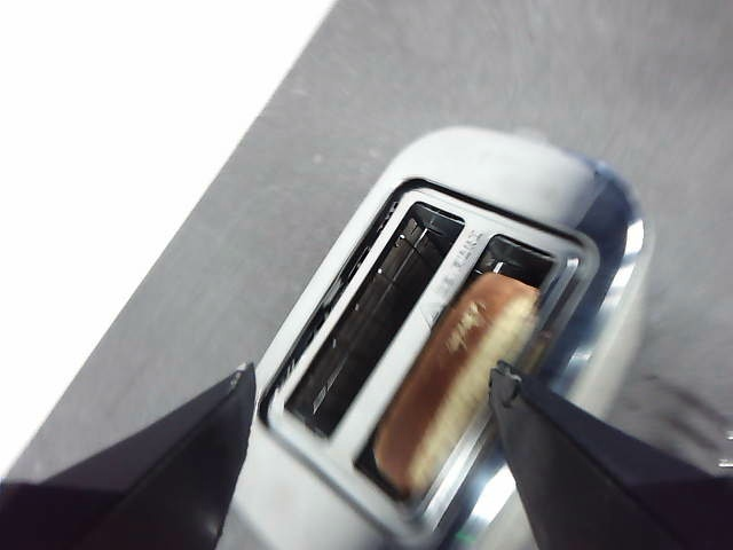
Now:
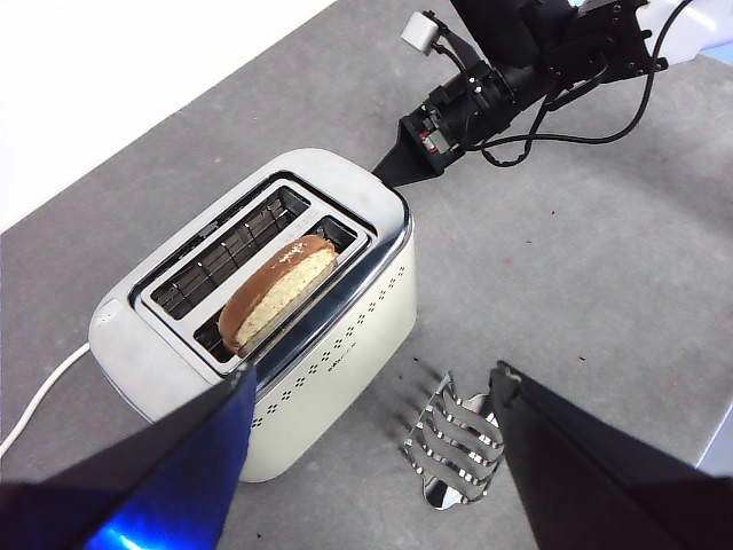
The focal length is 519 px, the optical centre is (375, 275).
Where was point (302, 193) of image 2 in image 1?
[446, 206]
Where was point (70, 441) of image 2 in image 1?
[249, 533]
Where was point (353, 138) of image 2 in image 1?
[473, 79]
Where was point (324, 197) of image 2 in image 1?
[482, 204]
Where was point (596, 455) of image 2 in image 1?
on the gripper
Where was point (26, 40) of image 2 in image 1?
[75, 91]
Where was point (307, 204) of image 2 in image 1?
[459, 222]
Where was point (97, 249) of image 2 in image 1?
[221, 298]
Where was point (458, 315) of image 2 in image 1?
[700, 299]
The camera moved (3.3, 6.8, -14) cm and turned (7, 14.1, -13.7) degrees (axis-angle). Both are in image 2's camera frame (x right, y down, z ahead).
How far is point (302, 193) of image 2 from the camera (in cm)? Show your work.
Match in image 1: (446, 206)
Lens distortion: small
Without the rotation = (446, 206) rotated by (-7, -14.1, 13.7) degrees = (325, 273)
Disparity in y = 273 - 193 = 80 px
Pixels from centre = 273 - 275 = -2 px
Depth = (focal length * move down - pixels from centre * move ahead) / disparity = (519 * 6.8 - (-2) * (-14)) / 80 = (3529.2 - 28) / 80 = 3501.2 / 80 = 43.8 cm
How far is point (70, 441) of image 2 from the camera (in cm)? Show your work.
Match in image 1: (249, 533)
Lens distortion: small
Without the rotation = (249, 533) rotated by (-7, -14.1, 13.7) degrees = (6, 592)
Disparity in y = 592 - 441 = 151 px
Pixels from centre = 592 - 275 = 317 px
Depth = (focal length * move down - pixels from centre * move ahead) / disparity = (519 * 6.8 - 317 * (-14)) / 151 = (3529.2 - (-4438)) / 151 = 7967.2 / 151 = 52.8 cm
